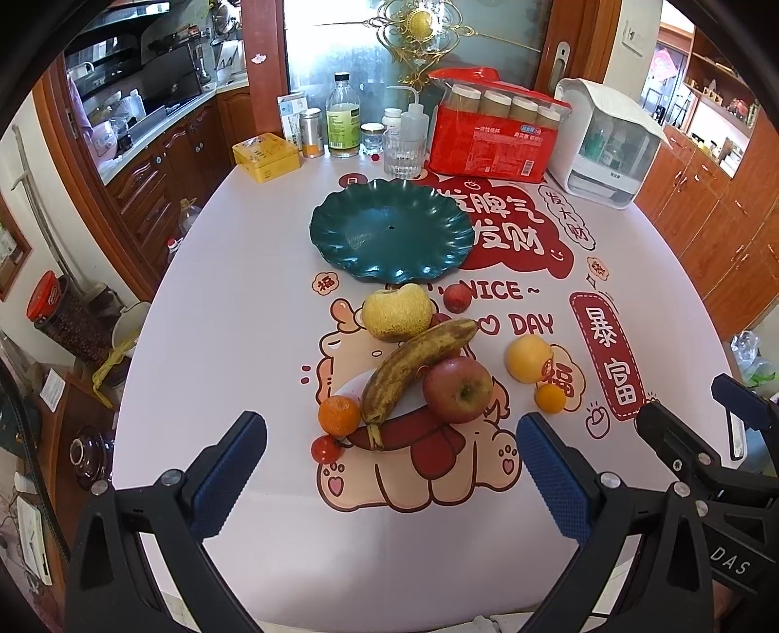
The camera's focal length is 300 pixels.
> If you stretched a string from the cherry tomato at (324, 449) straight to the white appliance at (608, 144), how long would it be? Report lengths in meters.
I get 0.808 meters.
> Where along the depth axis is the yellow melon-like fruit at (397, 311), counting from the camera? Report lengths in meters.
The camera is 0.291 meters from the yellow melon-like fruit at (397, 311).
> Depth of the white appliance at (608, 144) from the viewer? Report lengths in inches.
About 17.7 inches from the camera.
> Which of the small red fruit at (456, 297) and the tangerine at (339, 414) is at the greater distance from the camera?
The small red fruit, it's more distant.
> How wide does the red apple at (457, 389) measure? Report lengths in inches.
Looks like 2.6 inches.
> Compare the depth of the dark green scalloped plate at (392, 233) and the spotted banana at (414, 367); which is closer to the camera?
Pretty sure it's the spotted banana.
